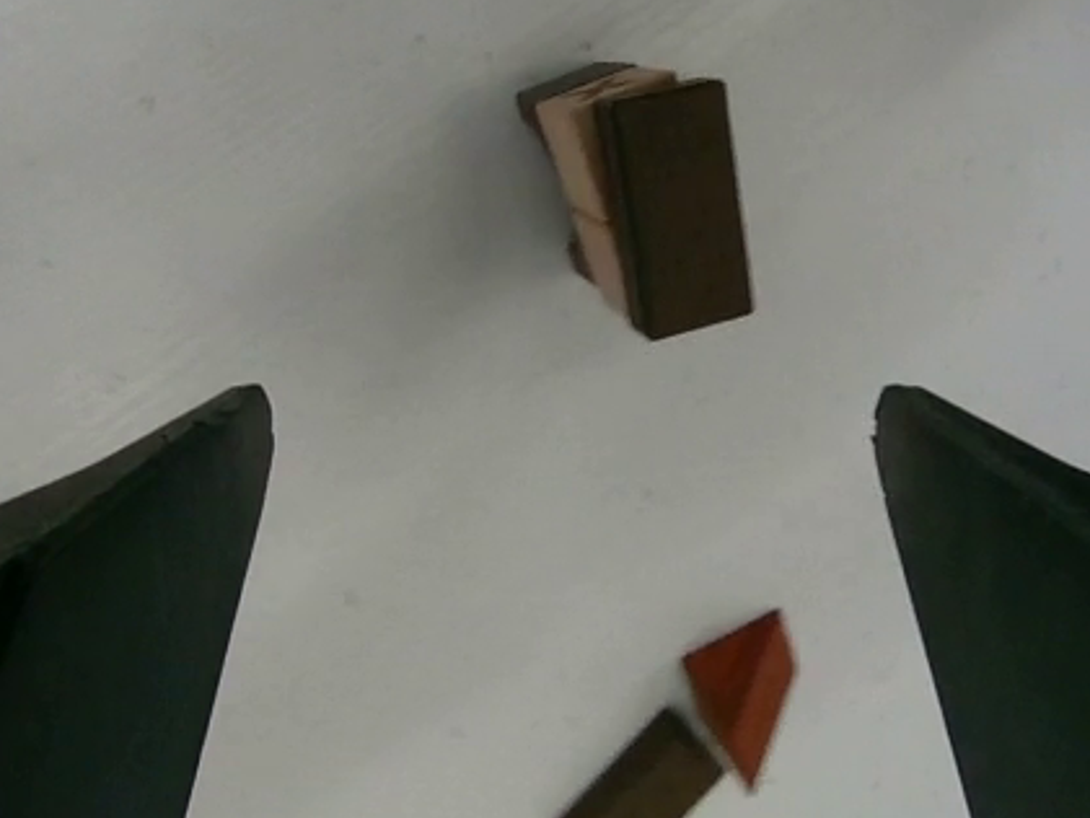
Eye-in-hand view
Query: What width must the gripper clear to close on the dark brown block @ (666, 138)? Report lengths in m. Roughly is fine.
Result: It's about 0.03 m across.
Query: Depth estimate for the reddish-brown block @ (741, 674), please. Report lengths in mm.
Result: Estimated at 351 mm.
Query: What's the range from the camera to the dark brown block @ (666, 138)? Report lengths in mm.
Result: Roughly 238 mm.
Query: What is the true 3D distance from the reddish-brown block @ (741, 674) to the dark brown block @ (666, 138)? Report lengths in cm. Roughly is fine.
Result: Somewhere around 21 cm.
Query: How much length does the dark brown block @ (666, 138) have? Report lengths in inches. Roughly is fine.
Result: Approximately 2 in.
